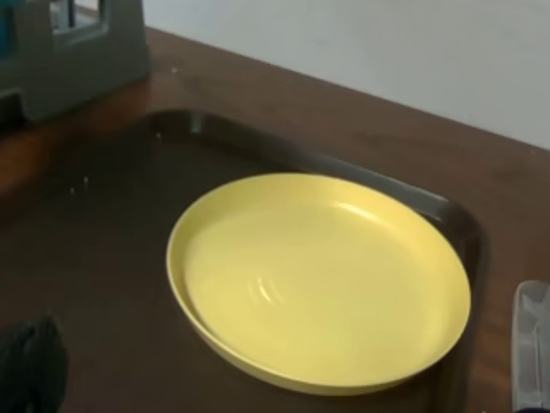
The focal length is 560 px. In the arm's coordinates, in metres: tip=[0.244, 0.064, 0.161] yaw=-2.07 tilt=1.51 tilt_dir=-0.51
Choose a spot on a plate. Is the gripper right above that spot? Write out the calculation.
Plate: at (317, 274)
Going straight down, the gripper lands: below the image
Offset right in the image ≈ 0.011 m
Offset up in the image ≈ 0.212 m
Image right, in the arm's axes = (cos(yaw), sin(yaw)) = (cos(-2.07), sin(-2.07)) = (-0.479, -0.878)
Image up, in the arm's axes = (-sin(yaw), cos(yaw)) = (0.878, -0.479)
Move = offset right · image right + offset up · image up = 0.011 · (-0.479, -0.878) + 0.212 · (0.878, -0.479) = (0.181, -0.111) m
Target = tip + move = (0.244, 0.064) + (0.181, -0.111) = (0.425, -0.047) m
Length of the move = √(0.181² + (-0.111)²) = 0.212 m
Lined up (within 0.02 m)? 0.212 ≥ 0.02, so no
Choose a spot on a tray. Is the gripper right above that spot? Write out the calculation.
Tray: at (164, 410)
Going straight down, the gripper lands: below the image
Offset right in the image ≈ -0.058 m
Offset up in the image ≈ 0.106 m
Image right, in the arm's axes = (cos(yaw), sin(yaw)) = (cos(-2.07), sin(-2.07)) = (-0.479, -0.878)
Image up, in the arm's axes = (-sin(yaw), cos(yaw)) = (0.878, -0.479)
Move = offset right · image right + offset up · image up = -0.058 · (-0.479, -0.878) + 0.106 · (0.878, -0.479) = (0.121, 0.000) m
Target = tip + move = (0.244, 0.064) + (0.121, 0.000) = (0.365, 0.064) m
Length of the move = √(0.121² + 0.000²) = 0.121 m
Lined up (within 0.02 m)? 0.121 ≥ 0.02, so no
